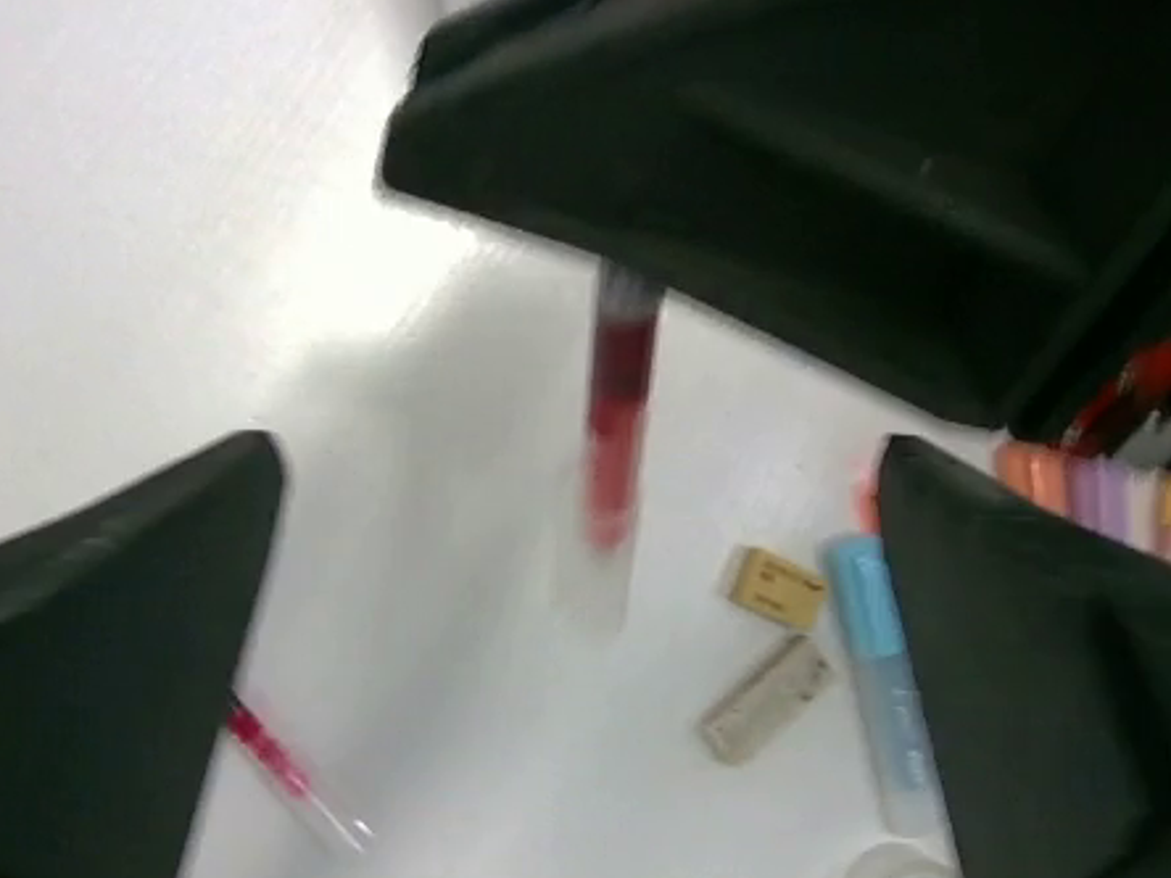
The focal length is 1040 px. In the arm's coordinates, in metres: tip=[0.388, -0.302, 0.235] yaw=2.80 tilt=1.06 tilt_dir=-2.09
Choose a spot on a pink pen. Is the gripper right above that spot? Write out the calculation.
Pink pen: pixel (328, 821)
Going straight down, the gripper lands at: (416, 479)
Error right in the picture ~ -0.028 m
Error up in the picture ~ -0.116 m
Picture right, in the arm's axes = (cos(yaw), sin(yaw)) = (cos(2.80), sin(2.80)) = (-0.942, 0.335)
Picture up, in the arm's axes = (-sin(yaw), cos(yaw)) = (-0.335, -0.942)
Move = error right * picture right + error up * picture up = -0.028 * (-0.942, 0.335) + (-0.116) * (-0.335, -0.942) = (0.065, 0.100) m
New position = tip + move = (0.388, -0.302) + (0.065, 0.100) = (0.453, -0.202) m
Length of the move = sqrt(0.065**2 + 0.100**2) = 0.119 m
Lined up (within 0.02 m)? 0.119 >= 0.02, so no
